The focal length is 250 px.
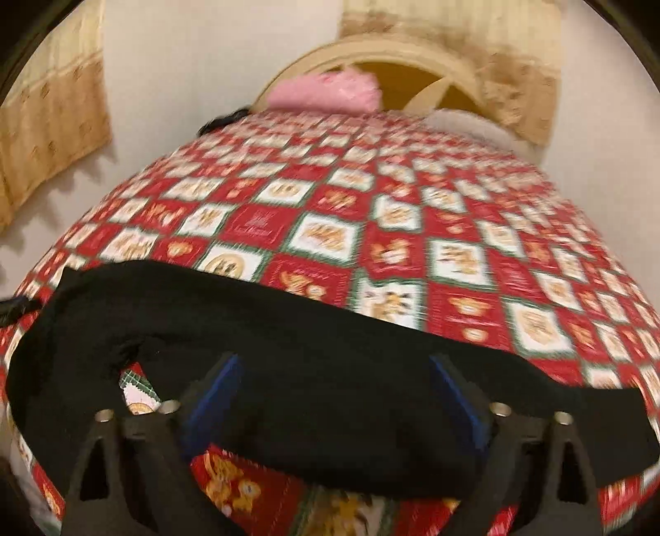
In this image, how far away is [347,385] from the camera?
0.164 metres

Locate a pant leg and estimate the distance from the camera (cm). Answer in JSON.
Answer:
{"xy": [330, 371], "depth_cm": 17.1}

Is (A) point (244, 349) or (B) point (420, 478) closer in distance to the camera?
(B) point (420, 478)

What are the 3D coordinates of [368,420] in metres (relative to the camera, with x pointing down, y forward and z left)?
(0.089, 0.147, -0.023)

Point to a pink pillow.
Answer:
(325,90)

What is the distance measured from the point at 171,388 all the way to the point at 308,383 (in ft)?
0.352

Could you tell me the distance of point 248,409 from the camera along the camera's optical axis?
14.9 centimetres

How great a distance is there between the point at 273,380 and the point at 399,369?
0.090 m

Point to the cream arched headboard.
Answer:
(412, 54)

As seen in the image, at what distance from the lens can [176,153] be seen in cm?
53.7

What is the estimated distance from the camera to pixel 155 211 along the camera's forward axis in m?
0.317

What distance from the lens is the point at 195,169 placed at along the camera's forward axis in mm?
437

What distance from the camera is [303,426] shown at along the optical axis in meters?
0.143

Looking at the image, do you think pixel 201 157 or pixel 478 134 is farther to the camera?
pixel 478 134

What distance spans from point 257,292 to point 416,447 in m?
0.173

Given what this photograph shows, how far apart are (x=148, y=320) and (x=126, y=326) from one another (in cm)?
2.6

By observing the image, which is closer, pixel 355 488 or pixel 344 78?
pixel 355 488

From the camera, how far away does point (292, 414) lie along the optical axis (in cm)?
14.8

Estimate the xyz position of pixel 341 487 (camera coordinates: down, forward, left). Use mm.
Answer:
(127, 121, -5)

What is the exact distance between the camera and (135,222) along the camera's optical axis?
29.8cm
